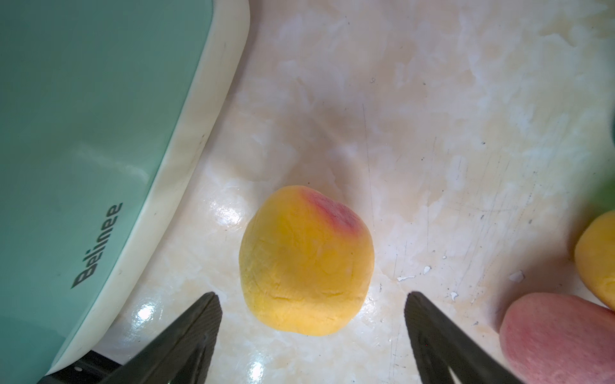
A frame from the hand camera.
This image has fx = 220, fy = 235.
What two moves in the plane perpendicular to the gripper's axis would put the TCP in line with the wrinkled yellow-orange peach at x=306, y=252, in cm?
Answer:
Left 0.2 cm, then up 1.9 cm.
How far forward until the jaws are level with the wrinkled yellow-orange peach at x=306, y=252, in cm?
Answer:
Around 1.2 cm.
